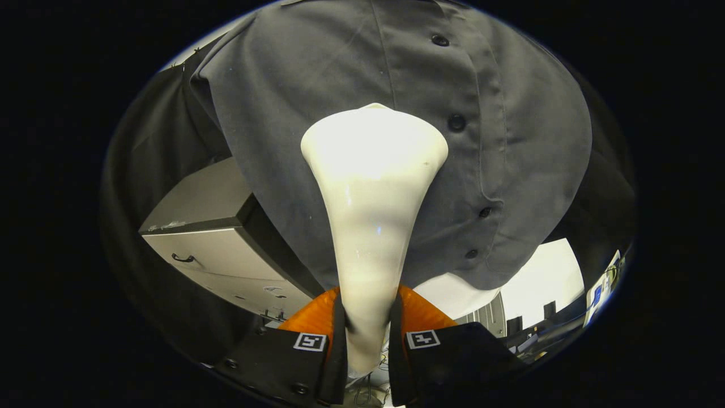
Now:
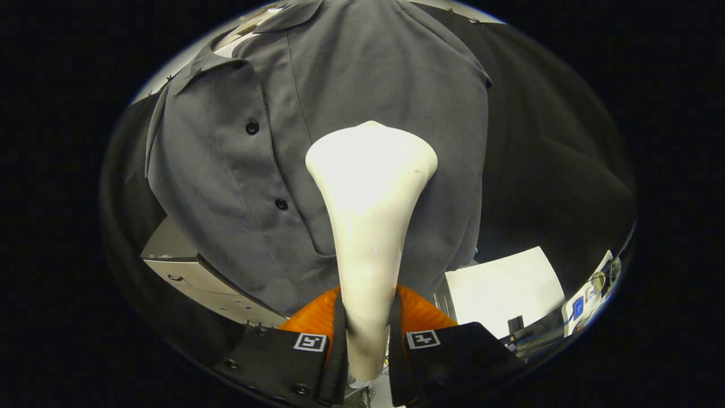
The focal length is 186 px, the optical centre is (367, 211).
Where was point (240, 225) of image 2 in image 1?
hidden
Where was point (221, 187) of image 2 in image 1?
[369, 82]
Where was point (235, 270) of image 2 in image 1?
[316, 238]
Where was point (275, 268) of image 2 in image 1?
hidden
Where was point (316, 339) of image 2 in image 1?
on the gripper
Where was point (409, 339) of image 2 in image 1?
on the gripper
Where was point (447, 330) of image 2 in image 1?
on the gripper
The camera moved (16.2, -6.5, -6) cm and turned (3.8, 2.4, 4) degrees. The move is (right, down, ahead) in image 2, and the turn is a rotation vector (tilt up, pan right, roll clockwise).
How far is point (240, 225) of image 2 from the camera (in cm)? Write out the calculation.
Same point in image 1: hidden, so can't triangulate
Estimated depth ≈ 19.9 cm
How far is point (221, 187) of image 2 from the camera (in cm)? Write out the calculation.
Same point in image 1: (369, 82)
Lens distortion: too large to triangulate
Estimated depth ≈ 16.8 cm
